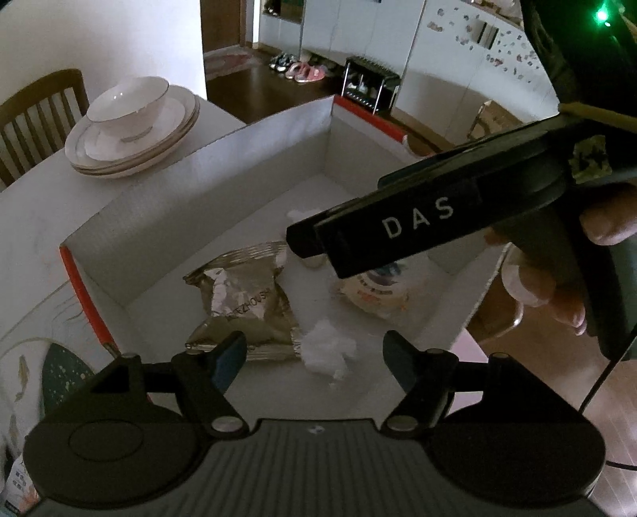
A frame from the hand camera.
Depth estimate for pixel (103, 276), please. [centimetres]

17.1

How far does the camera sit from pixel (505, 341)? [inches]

40.1

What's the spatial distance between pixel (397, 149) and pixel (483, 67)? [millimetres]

1447

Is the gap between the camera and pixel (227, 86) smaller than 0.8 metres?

no

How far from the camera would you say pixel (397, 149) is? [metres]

0.229

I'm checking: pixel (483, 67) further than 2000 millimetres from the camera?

no

